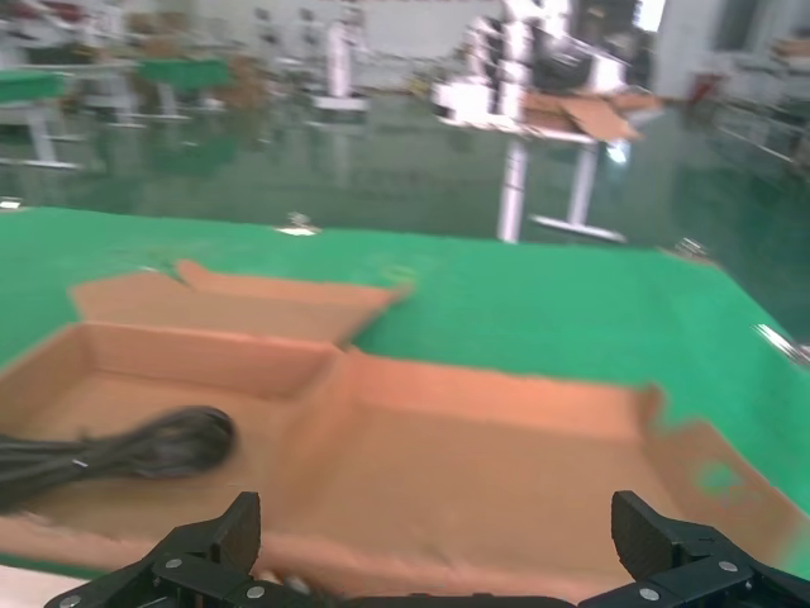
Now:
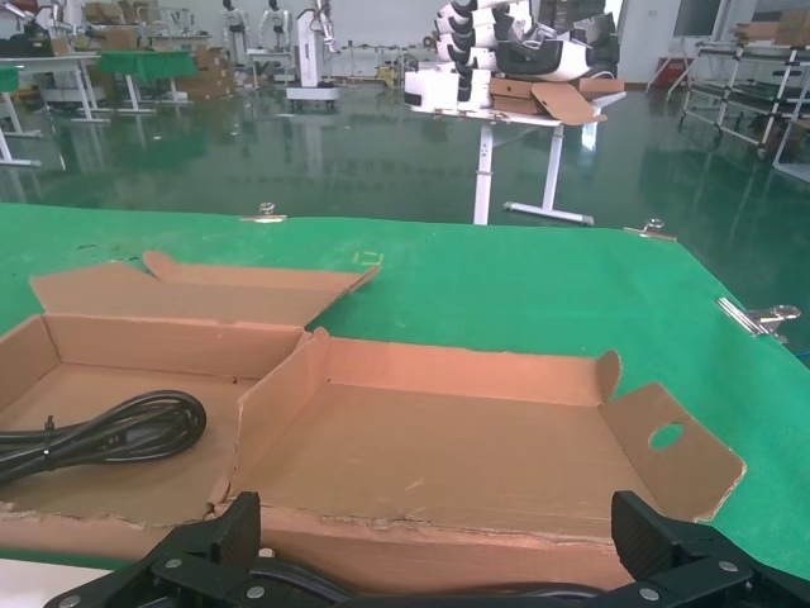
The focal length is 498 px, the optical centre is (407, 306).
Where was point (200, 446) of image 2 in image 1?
[231, 464]
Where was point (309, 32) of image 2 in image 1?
[340, 43]
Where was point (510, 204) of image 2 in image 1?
[535, 217]
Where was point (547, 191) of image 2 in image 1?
[574, 206]
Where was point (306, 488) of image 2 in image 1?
[339, 516]
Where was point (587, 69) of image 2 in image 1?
[620, 84]
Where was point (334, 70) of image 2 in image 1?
[364, 80]
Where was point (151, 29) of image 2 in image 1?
[187, 38]
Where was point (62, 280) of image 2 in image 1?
[99, 288]
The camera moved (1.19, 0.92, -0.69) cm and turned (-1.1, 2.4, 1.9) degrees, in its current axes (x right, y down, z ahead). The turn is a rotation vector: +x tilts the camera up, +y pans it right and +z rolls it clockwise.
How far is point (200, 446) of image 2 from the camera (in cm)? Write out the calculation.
Same point in image 1: (231, 464)
Lens distortion: small
With the camera's turn undone = (231, 464) rotated by (1.1, -2.4, -1.9) degrees = (214, 462)
Parallax in y = 462 − 446 = 16 px
Pixels from centre = 462 − 306 = 156 px
Depth = (focal length × move down − pixels from centre × move ahead) / parallax = (498 × 0.92 − 156 × (-0.69)) / 16 = (458.16 − (-107.64)) / 16 = 565.8 / 16 = 35.4 cm
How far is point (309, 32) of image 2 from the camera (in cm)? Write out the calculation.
Same point in image 1: (340, 43)
Lens distortion: small
With the camera's turn undone = (340, 43) rotated by (1.1, -2.4, -1.9) degrees = (309, 32)
Parallax in x = 309 − 309 = 0 px, too small to triangulate
Depth ≈ 480.6 cm
